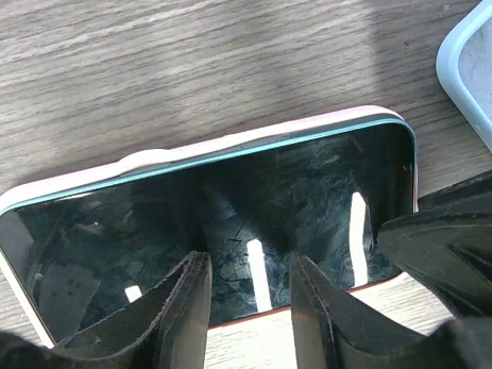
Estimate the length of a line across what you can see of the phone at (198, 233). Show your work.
Physical span ≈ 15.1 cm
Edges: (4, 274), (415, 189)
Apparent span = sqrt((415 - 4)^2 + (274 - 189)^2) = 420 px
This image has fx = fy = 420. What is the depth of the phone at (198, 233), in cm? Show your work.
Distance = focal length * physical span / apparent span = 420 * 15.1 / 420 = 15.1 cm
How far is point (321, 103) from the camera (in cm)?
15.1
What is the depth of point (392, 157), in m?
0.148
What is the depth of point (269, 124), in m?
0.151
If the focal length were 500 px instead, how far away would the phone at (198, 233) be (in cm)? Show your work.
Distance = focal length * physical span / apparent span = 500 * 15.1 / 420 = 18.0 cm
